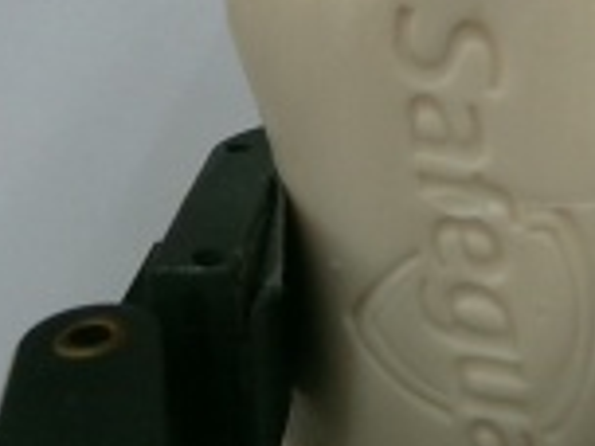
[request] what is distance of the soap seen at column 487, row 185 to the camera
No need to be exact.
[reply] 72 millimetres, roughly.
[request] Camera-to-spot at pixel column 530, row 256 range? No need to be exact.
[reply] 73 millimetres.
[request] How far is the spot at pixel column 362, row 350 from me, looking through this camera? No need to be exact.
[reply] Around 82 millimetres.
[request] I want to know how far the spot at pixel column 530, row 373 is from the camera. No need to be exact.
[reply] Roughly 77 millimetres from the viewpoint.
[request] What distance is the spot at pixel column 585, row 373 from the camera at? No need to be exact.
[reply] Approximately 77 millimetres.
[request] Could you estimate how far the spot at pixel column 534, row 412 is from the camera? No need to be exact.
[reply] The depth is 78 millimetres.
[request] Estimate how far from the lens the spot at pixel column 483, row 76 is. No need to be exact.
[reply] Maybe 68 millimetres.
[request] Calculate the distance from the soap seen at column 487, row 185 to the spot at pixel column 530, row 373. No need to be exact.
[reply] It comes to 18 millimetres.
